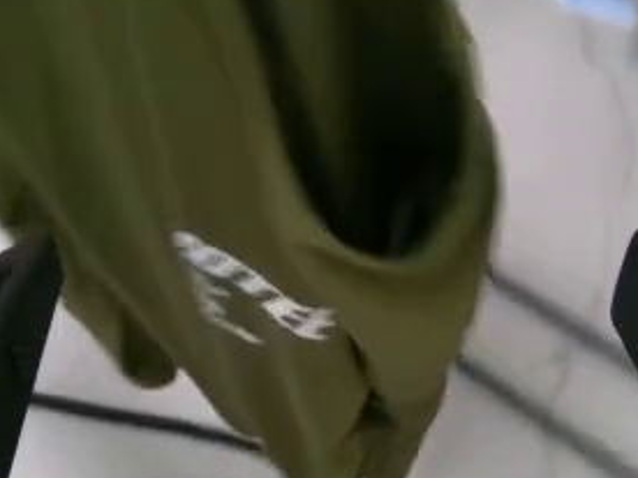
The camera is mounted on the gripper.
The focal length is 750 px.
Q1. Does the camera see point (585, 148) at a greater distance than point (153, 462)? Yes or no?
A1. yes

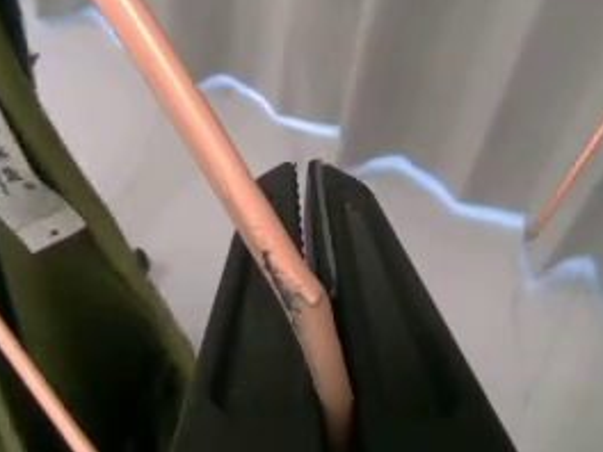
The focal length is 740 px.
Q2. Does the camera see point (551, 51) at a greater distance than point (364, 147)? Yes or no?
A2. no

